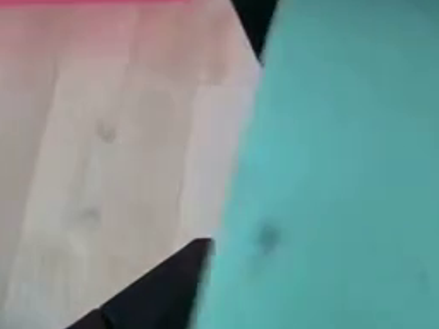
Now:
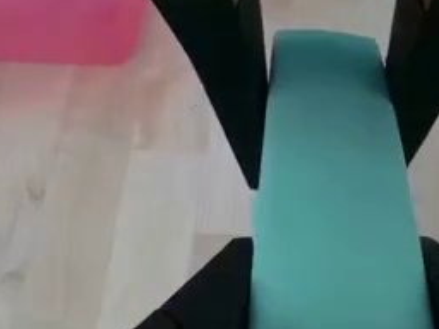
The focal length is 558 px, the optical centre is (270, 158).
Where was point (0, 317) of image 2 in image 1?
[80, 254]
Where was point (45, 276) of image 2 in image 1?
[120, 214]
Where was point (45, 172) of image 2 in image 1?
[115, 111]
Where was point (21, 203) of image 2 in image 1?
[93, 143]
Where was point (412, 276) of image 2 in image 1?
on the gripper
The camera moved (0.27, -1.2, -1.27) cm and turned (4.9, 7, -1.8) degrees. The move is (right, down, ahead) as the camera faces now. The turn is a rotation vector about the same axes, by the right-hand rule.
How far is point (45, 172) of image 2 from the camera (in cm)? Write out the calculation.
Same point in image 1: (115, 111)
Lens distortion: small
Corrected for the turn = (115, 111) rotated by (-4.9, -7, 1.8) degrees = (40, 152)
Shift in y = 152 - 172 = -20 px
Pixels from centre = 152 - 158 = -6 px
Depth = (focal length * move down - pixels from centre * move ahead) / shift = (558 * (-1.2) - (-6) * (-1.27)) / (-20) = (-669.6 - 7.62) / (-20) = -677.22 / (-20) = 33.9 cm
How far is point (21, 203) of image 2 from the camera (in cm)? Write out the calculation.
Same point in image 1: (93, 143)
Lens distortion: small
Corrected for the turn = (93, 143) rotated by (-4.9, -7, 1.8) degrees = (14, 184)
Shift in y = 184 - 203 = -19 px
Pixels from centre = 184 - 158 = 26 px
Depth = (focal length * move down - pixels from centre * move ahead) / shift = (558 * (-1.2) - 26 * (-1.27)) / (-19) = (-669.6 - (-33.02)) / (-19) = -636.58 / (-19) = 33.5 cm
